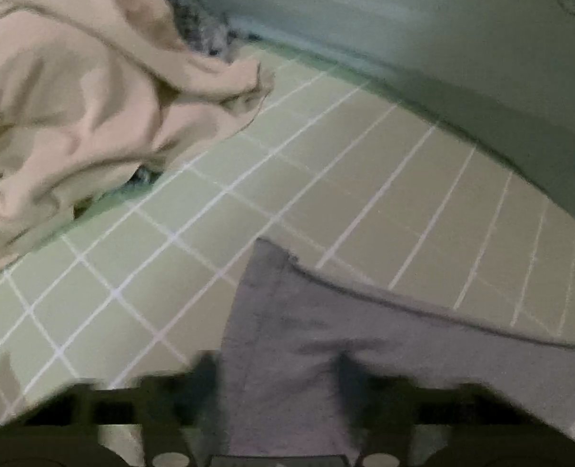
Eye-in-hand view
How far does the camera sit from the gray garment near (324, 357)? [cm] 15.7
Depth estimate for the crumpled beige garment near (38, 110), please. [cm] 17.0
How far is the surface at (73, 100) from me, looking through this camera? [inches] 7.2
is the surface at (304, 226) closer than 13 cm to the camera nope
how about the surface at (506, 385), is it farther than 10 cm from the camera yep
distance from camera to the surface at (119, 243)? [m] 0.190
